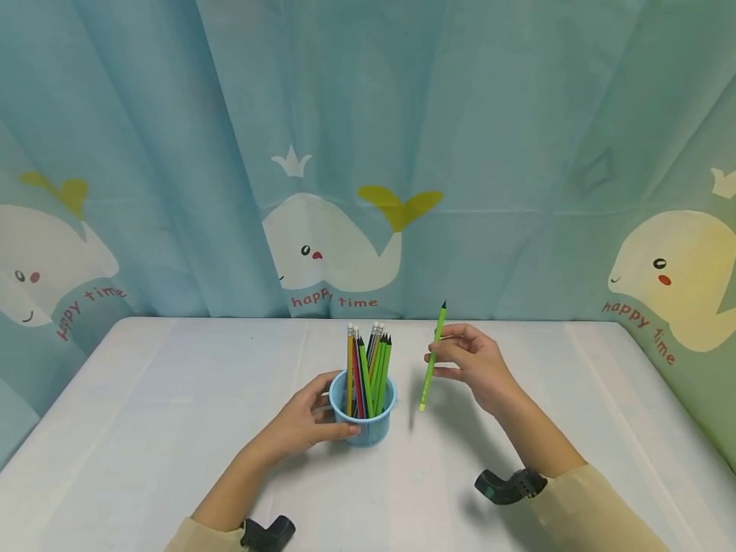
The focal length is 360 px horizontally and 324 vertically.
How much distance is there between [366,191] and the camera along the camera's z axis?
0.50 metres

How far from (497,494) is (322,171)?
0.48 metres

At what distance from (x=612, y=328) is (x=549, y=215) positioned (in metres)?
0.34

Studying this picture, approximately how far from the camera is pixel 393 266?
604mm

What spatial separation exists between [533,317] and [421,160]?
0.44 m

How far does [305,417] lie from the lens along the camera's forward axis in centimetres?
45.0

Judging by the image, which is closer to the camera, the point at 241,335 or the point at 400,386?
the point at 400,386

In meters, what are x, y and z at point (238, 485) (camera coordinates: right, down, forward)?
(-0.138, 0.248, 0.386)

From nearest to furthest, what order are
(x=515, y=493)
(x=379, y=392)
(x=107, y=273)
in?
1. (x=515, y=493)
2. (x=379, y=392)
3. (x=107, y=273)

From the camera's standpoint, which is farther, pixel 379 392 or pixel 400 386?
pixel 400 386

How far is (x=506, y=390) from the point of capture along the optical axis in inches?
16.68

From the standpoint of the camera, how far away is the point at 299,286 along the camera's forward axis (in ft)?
2.13

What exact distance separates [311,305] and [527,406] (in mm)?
417

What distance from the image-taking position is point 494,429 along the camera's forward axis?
53.5 cm

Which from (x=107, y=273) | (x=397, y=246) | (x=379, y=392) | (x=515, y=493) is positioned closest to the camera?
(x=515, y=493)

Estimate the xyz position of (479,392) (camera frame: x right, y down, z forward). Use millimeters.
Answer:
(136, 158, 442)

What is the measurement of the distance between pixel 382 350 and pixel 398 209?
0.22 m

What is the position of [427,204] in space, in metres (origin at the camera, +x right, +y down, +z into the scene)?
(0.082, -0.111, 0.501)

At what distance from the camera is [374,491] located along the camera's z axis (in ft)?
1.52

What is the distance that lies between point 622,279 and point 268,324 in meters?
0.64

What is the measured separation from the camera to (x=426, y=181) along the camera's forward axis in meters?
0.48

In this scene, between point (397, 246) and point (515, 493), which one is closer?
point (515, 493)

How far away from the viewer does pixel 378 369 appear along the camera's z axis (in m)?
0.50
